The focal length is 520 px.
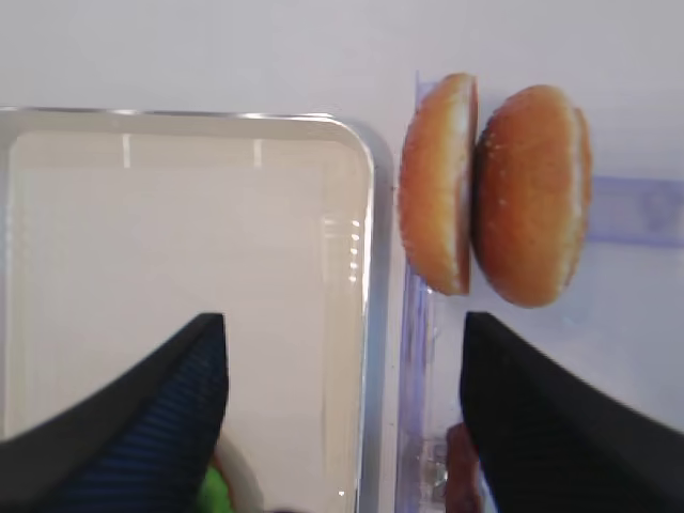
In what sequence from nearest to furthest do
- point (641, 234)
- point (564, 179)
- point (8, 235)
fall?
point (564, 179), point (641, 234), point (8, 235)

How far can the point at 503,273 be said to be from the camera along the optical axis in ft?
0.676

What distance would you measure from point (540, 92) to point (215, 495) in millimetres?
265

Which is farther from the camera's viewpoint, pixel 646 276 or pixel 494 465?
pixel 646 276

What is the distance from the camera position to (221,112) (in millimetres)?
313

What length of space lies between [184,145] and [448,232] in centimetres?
19.3

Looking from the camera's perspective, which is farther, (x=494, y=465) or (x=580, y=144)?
(x=580, y=144)

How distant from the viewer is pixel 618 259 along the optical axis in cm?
26.7

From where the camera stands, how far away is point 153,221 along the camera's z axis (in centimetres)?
32.2

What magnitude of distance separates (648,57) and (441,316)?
0.166m

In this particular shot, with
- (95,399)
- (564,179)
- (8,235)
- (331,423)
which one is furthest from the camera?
(8,235)

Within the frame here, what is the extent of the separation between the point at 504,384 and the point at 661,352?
0.218 metres

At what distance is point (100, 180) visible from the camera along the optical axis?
1.077 feet

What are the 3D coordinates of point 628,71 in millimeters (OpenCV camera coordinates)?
(141, -84, 262)

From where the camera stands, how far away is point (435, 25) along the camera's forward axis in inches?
11.27

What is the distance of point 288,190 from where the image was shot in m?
0.304

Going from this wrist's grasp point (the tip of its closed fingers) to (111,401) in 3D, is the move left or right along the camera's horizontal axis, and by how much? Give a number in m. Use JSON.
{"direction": "left", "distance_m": 0.035}

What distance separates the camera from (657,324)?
26.5 cm

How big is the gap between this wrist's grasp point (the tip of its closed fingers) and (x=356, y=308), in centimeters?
17.7

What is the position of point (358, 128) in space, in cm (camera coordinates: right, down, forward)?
(0.8, -6.4, 29.7)

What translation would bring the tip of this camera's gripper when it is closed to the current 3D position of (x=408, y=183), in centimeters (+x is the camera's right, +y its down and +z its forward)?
(2.5, -4.7, 7.4)

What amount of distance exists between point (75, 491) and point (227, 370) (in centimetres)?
6.7

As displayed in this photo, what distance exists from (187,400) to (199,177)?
0.780 ft

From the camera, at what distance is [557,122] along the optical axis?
0.189 m

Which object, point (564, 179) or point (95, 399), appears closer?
point (95, 399)

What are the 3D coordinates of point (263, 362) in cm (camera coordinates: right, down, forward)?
(-4.9, 7.3, 31.1)

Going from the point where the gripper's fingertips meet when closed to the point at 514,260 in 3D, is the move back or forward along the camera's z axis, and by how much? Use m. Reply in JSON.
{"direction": "forward", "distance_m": 0.076}
